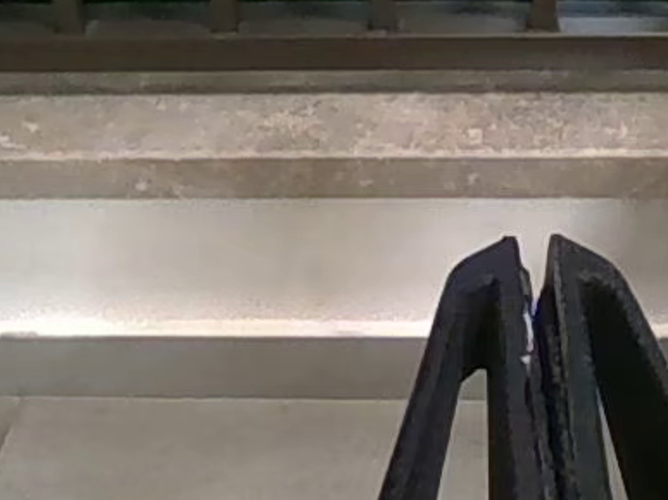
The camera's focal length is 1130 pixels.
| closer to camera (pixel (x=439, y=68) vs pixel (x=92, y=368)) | Pixel (x=439, y=68) |
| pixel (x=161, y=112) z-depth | 0.936 meters |
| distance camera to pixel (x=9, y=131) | 0.937 meters |
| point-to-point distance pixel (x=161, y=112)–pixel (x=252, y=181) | 0.103 meters |
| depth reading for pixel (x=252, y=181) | 0.898 meters |
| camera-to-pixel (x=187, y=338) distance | 1.033 meters |
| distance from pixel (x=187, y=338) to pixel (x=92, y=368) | 0.102 meters |
